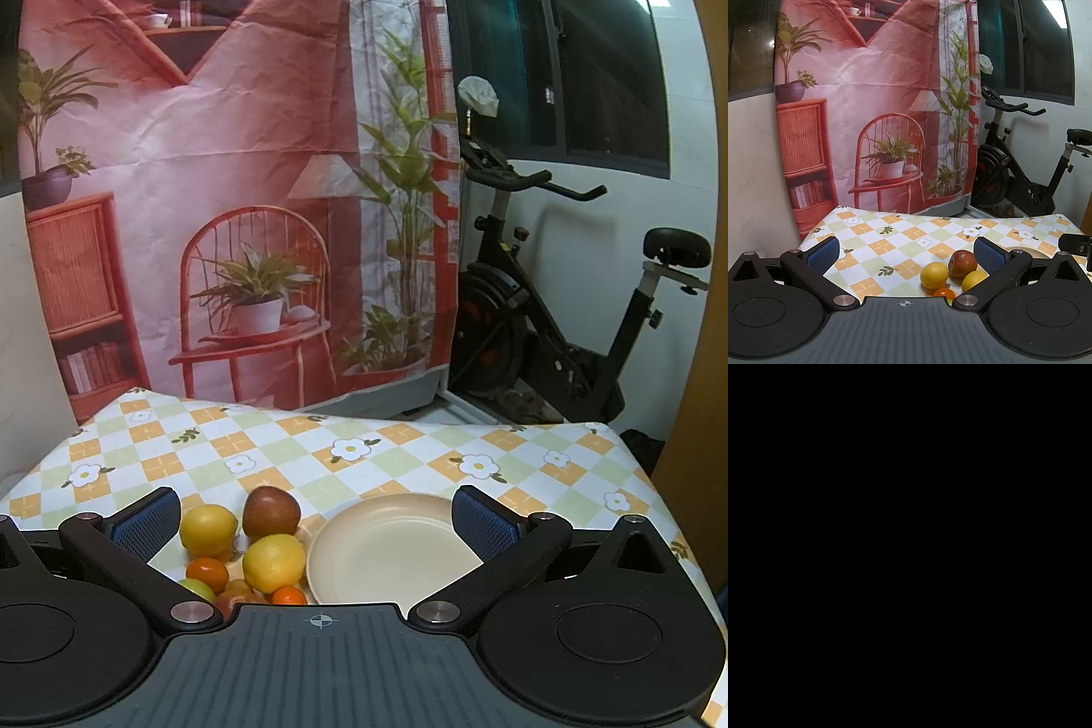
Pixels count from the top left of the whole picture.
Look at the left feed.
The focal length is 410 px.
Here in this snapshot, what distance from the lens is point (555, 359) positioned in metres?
1.097

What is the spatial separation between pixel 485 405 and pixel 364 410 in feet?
1.597

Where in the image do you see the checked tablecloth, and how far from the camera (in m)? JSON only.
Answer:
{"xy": [392, 448], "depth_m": 0.530}

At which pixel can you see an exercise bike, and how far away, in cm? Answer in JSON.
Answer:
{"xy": [544, 316], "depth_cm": 116.4}

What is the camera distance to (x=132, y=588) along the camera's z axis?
5.6cm

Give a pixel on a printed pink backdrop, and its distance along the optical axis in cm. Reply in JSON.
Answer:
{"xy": [234, 196], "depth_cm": 82.7}

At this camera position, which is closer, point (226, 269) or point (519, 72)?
point (226, 269)

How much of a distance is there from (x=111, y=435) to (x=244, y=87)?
2.459ft

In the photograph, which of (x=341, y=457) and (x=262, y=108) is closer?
(x=341, y=457)

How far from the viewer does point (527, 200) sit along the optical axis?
4.497ft

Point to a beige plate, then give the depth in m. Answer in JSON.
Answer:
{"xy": [380, 555], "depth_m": 0.362}

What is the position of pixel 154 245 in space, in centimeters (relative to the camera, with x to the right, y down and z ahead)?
(-42.2, -25.0, 76.0)

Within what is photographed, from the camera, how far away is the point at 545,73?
1.203 meters

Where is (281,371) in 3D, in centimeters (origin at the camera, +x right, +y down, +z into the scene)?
(-20.8, 1.7, 104.8)

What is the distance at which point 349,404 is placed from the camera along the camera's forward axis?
1.218 m

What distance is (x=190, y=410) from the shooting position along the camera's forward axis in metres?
0.609

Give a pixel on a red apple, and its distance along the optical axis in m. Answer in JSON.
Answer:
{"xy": [271, 511], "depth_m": 0.354}

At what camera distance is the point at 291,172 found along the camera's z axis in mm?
880

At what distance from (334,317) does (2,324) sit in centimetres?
91.3

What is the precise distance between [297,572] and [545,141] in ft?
5.341

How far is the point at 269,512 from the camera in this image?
35.3 centimetres

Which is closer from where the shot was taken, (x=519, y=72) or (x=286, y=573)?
(x=286, y=573)

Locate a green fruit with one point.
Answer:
(197, 588)
